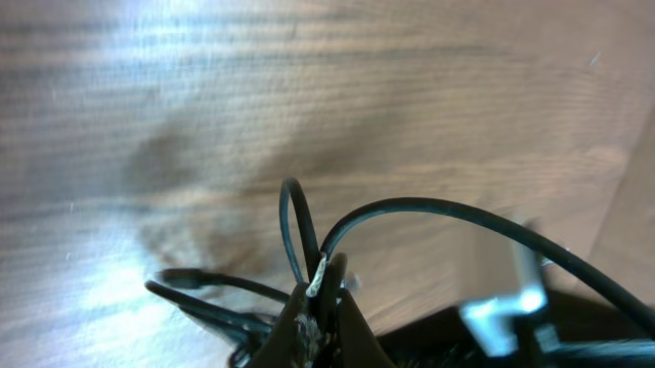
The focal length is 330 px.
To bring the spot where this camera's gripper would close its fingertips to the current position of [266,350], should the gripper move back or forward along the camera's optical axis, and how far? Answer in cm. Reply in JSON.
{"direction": "back", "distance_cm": 3.6}

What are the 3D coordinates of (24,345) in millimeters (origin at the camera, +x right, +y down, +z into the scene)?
(-173, 91, 188)

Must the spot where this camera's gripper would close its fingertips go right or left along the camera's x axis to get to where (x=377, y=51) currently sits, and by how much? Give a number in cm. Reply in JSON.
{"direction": "right", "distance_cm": 3.8}

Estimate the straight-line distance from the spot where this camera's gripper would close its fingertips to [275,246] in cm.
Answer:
17.3

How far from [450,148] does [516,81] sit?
4.60 inches

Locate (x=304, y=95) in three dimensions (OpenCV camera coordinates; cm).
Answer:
(-1.7, -6.2, 23.1)

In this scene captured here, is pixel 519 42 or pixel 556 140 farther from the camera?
pixel 556 140

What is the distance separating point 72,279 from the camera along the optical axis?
0.19 metres

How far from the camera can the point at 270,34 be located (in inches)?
8.05

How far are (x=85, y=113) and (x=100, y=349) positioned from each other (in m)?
0.15

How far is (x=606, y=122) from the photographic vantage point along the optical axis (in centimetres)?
55.6

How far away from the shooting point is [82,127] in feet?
0.55

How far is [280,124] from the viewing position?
0.750 feet

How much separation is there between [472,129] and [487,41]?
87mm

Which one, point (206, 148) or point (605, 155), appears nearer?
point (206, 148)

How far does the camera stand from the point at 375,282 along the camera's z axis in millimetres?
349

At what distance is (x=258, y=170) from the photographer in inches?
9.11

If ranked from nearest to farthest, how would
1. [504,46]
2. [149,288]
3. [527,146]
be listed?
[149,288], [504,46], [527,146]

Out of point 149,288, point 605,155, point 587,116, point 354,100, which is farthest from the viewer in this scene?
point 605,155

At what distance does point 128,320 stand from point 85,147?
0.12 metres

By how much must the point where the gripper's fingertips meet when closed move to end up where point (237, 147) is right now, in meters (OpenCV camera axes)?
(-0.059, -0.058, 0.123)

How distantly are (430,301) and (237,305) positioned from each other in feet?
0.88

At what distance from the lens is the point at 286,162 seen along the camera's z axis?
0.792 ft

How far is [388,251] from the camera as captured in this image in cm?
34.5

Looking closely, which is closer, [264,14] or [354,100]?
[264,14]

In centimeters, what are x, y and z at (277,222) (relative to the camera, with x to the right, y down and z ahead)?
(-3.9, 2.9, 25.6)

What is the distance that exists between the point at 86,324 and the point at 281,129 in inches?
6.82
